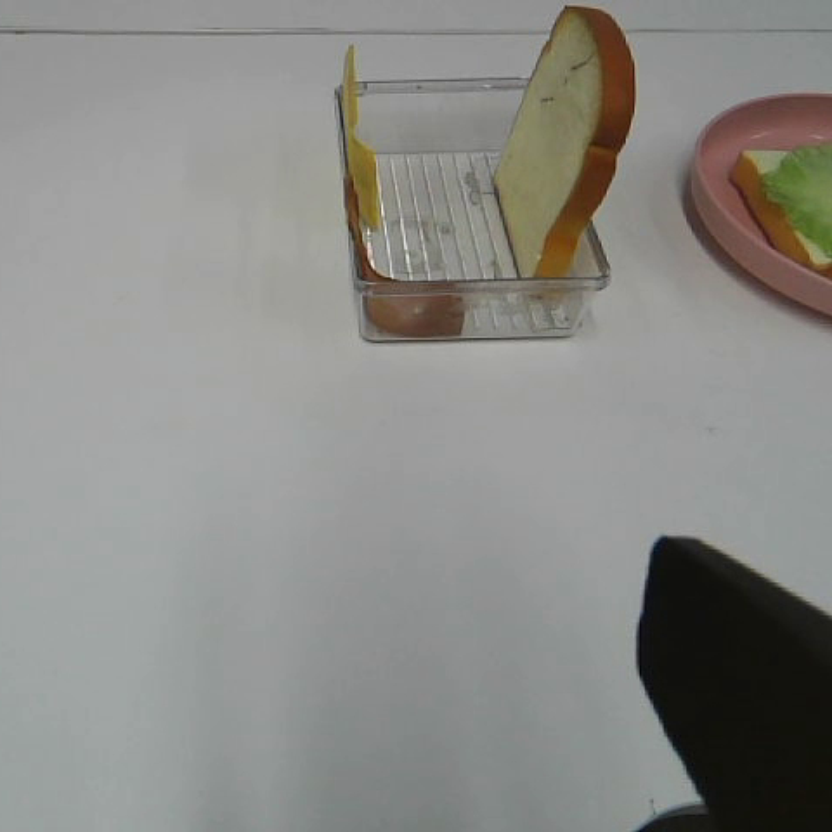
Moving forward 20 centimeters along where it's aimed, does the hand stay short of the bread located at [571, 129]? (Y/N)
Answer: Y.
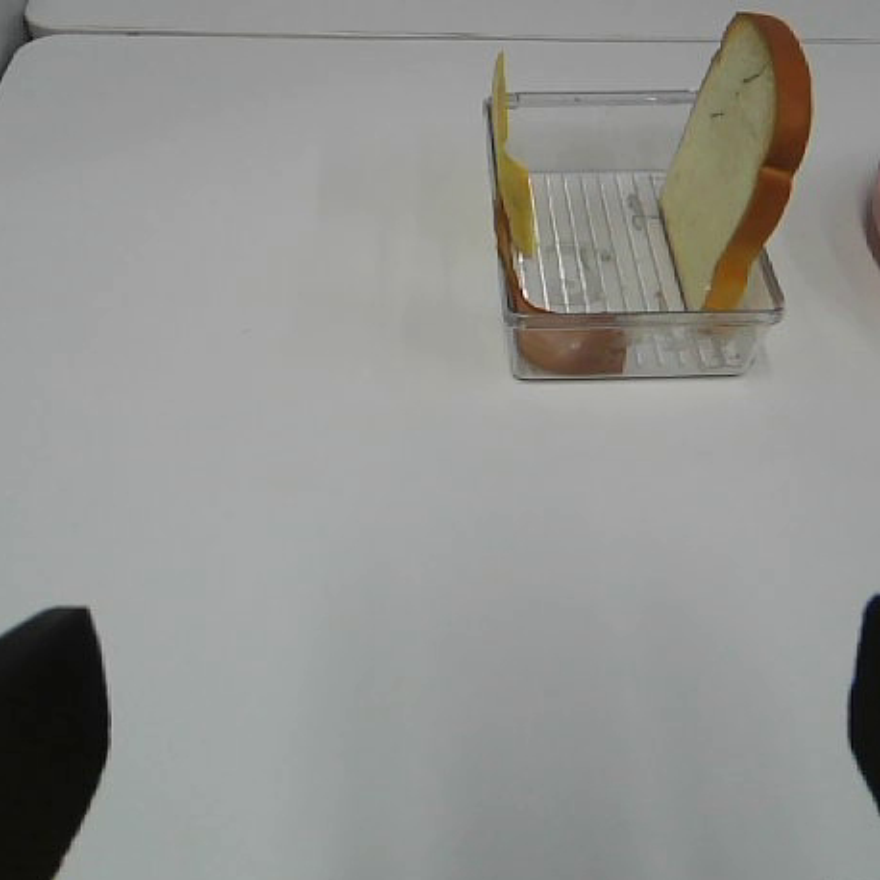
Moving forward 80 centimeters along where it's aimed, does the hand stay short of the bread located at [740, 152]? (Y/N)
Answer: N.
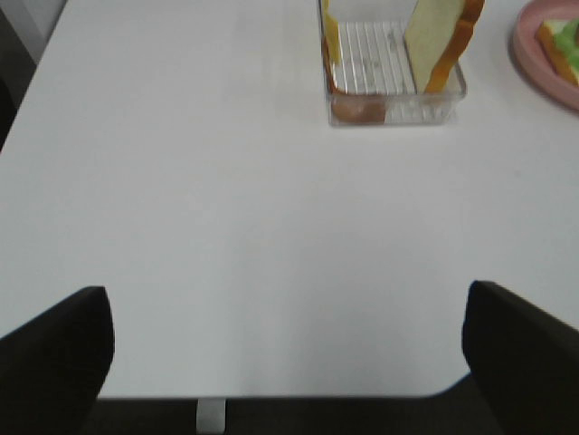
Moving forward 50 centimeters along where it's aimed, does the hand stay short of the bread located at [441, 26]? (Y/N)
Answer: N.
